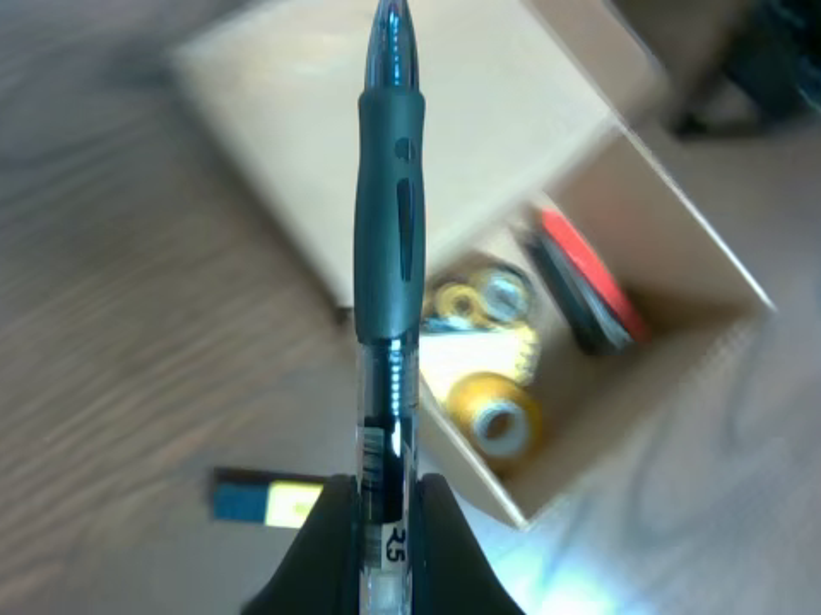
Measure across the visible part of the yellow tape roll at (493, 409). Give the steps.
Real size ≈ 6.0 cm
Edge pixels: (469, 378), (528, 454)
Size in pixels = √((528 - 469)² + (454 - 378)²) = 96 px
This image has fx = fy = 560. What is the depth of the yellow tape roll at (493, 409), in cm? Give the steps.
Distance = focal length × real size / size in pixels = 560 × 6.0 / 96 = 35.0 cm
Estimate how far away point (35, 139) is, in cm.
37.6
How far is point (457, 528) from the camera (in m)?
0.073
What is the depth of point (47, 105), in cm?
38.2
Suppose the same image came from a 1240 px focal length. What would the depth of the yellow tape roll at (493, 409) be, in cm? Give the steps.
Distance = focal length × real size / size in pixels = 1240 × 6.0 / 96 = 77.5 cm
